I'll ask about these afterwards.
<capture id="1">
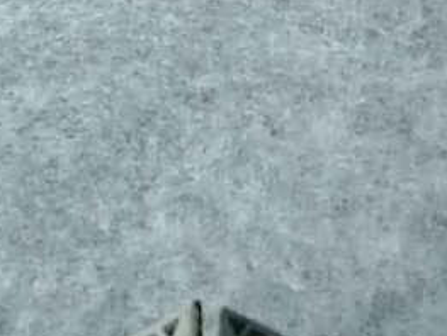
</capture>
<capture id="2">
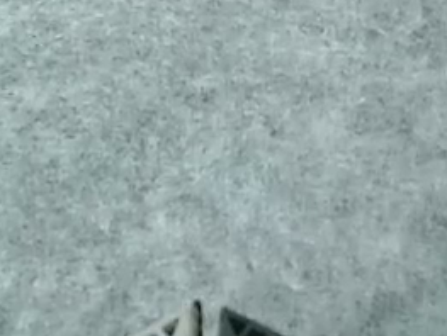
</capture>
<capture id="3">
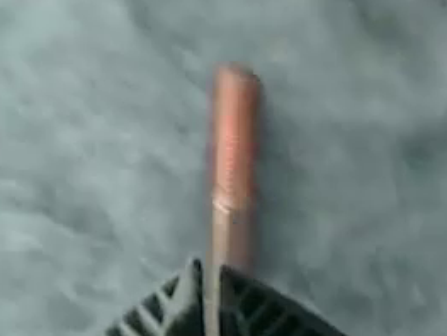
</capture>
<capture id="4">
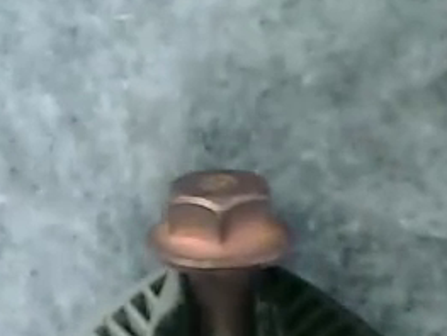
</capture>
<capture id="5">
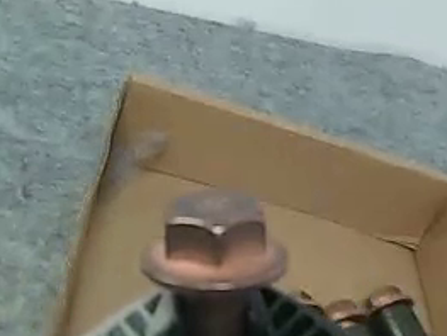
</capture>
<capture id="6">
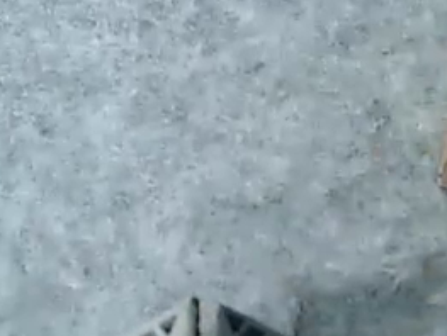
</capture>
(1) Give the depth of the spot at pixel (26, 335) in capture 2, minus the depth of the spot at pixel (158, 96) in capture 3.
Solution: 2.7 centimeters
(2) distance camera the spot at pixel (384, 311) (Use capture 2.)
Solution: 18.4 centimeters
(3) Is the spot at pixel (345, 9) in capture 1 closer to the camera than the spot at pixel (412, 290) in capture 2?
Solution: no
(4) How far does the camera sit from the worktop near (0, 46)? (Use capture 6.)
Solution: 20.7 centimeters
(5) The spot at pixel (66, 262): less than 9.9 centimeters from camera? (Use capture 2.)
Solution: no
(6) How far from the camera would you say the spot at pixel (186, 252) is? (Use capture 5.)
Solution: 11.5 centimeters
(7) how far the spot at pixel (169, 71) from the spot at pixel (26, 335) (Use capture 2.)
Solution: 8.1 centimeters
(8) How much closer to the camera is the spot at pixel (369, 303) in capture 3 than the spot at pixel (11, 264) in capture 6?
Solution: 2.5 centimeters
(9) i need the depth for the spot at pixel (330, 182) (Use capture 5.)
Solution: 43.2 centimeters
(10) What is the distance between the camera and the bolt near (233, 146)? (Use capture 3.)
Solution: 15.5 centimeters
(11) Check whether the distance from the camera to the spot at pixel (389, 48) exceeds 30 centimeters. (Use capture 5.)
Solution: yes
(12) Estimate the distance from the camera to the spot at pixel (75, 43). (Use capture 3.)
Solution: 16.5 centimeters
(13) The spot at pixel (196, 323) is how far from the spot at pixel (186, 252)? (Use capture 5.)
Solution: 1.1 centimeters
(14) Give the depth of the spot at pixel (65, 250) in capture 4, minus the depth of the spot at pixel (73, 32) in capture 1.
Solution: -10.8 centimeters
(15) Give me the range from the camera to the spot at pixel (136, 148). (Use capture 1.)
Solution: 21.1 centimeters
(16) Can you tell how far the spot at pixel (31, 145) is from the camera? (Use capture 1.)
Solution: 21.4 centimeters
